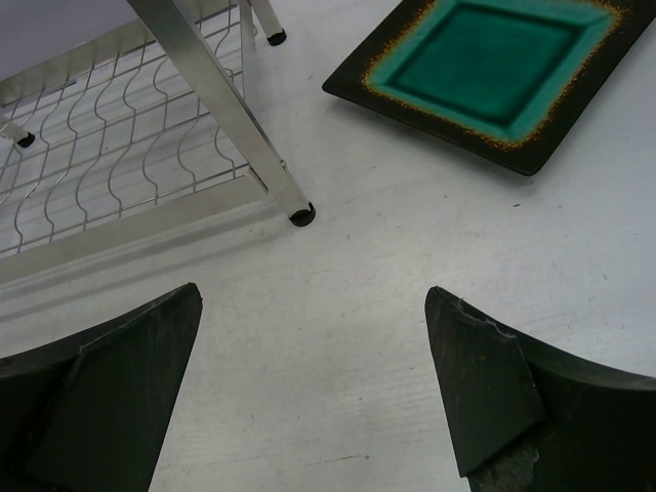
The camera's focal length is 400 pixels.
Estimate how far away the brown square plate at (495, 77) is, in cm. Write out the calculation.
Real size ≈ 22.0 cm
Edges: (323, 87), (599, 87)
Size in the image = 599 − 323 = 276 px
Distance from the camera = focal length × real size ÷ size in the image = 400 × 22.0 ÷ 276 = 31.9 cm
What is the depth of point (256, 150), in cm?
26.8
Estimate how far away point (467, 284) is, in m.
0.277
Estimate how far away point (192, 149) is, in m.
0.434
